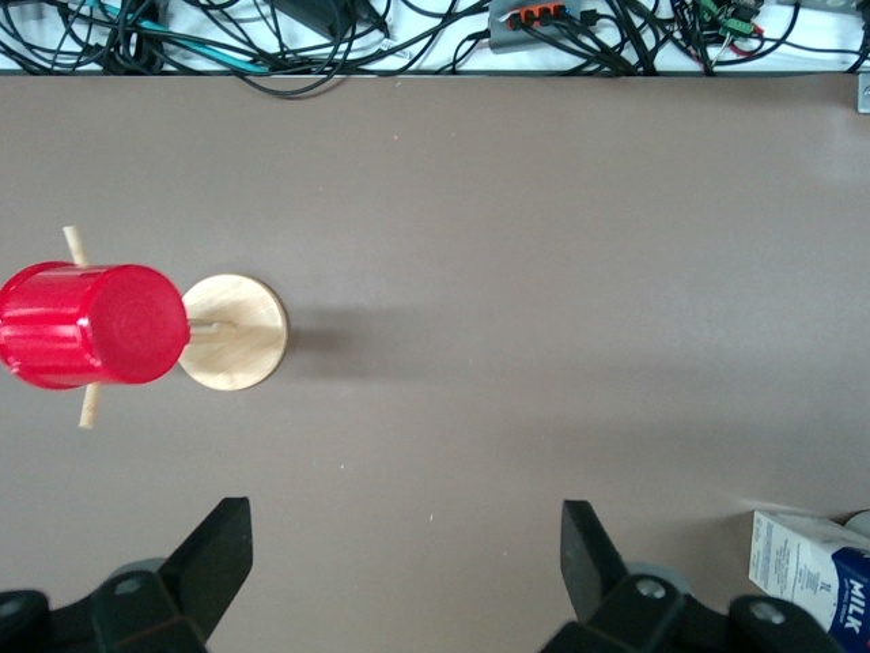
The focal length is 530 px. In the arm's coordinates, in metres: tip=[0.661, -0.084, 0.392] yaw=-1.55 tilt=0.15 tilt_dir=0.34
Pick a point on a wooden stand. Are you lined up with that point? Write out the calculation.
Wooden stand: pixel (234, 333)
Spot straight below the gripper: (449, 411)
Offset right in the image ≈ -0.226 m
Offset up in the image ≈ 0.087 m
Image right, in the arm's axes = (cos(yaw), sin(yaw)) = (cos(-1.55), sin(-1.55)) = (0.021, -1.000)
Image up, in the arm's axes = (-sin(yaw), cos(yaw)) = (1.000, 0.021)
Move = offset right * image right + offset up * image up = -0.226 * (0.021, -1.000) + 0.087 * (1.000, 0.021) = (0.082, 0.228) m
Goal = tip + move = (0.661, -0.084) + (0.082, 0.228) = (0.743, 0.144) m
Length of the move = sqrt(0.082^2 + 0.228^2) = 0.242 m
Lined up (within 0.02 m)? 0.242 >= 0.02, so no
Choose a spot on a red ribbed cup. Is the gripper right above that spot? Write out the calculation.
Red ribbed cup: pixel (89, 328)
Spot straight below the gripper: (449, 411)
Offset right in the image ≈ -0.168 m
Offset up in the image ≈ 0.073 m
Image right, in the arm's axes = (cos(yaw), sin(yaw)) = (cos(-1.55), sin(-1.55)) = (0.021, -1.000)
Image up, in the arm's axes = (-sin(yaw), cos(yaw)) = (1.000, 0.021)
Move = offset right * image right + offset up * image up = -0.168 * (0.021, -1.000) + 0.073 * (1.000, 0.021) = (0.069, 0.170) m
Goal = tip + move = (0.661, -0.084) + (0.069, 0.170) = (0.730, 0.086) m
Length of the move = sqrt(0.069^2 + 0.170^2) = 0.183 m
Lined up (within 0.02 m)? 0.183 >= 0.02, so no
